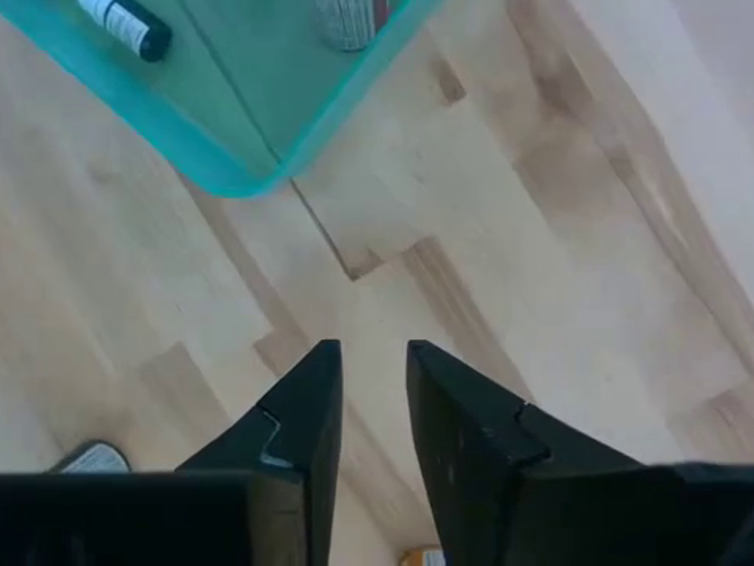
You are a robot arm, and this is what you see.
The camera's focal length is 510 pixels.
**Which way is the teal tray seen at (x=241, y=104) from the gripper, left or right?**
Confirmed: left.

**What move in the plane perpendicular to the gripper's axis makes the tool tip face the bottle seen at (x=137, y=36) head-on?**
9.7cm to the left and 7.7cm up should do it.

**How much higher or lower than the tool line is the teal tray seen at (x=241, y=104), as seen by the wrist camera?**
I'd say 4.9cm up.

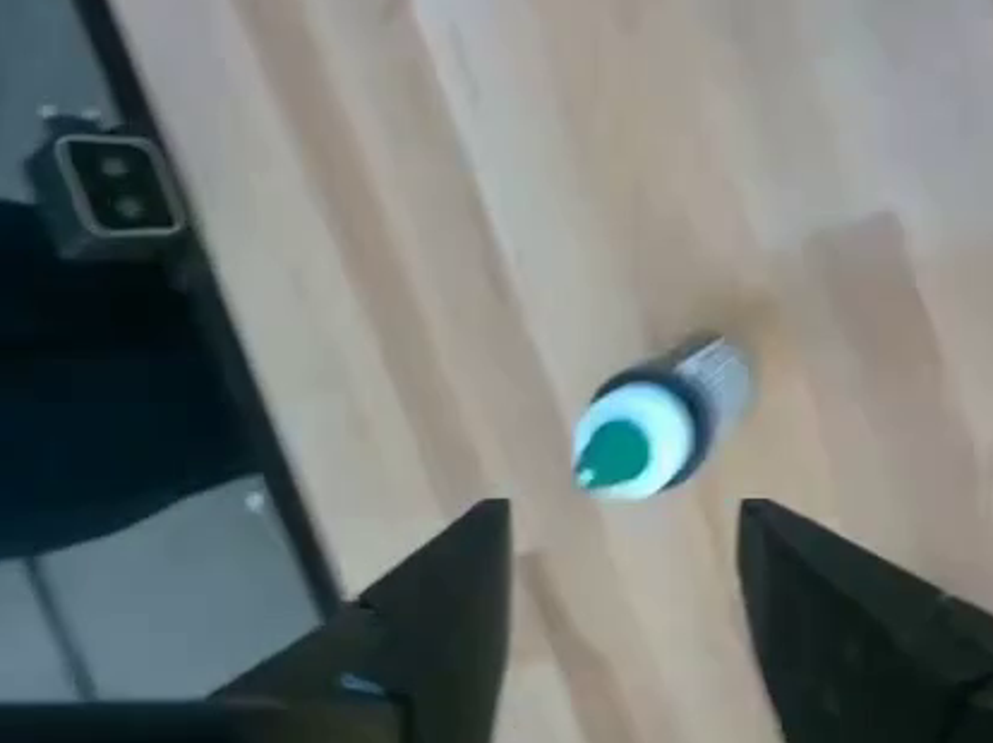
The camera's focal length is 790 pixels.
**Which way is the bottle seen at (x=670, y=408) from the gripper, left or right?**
Confirmed: right.

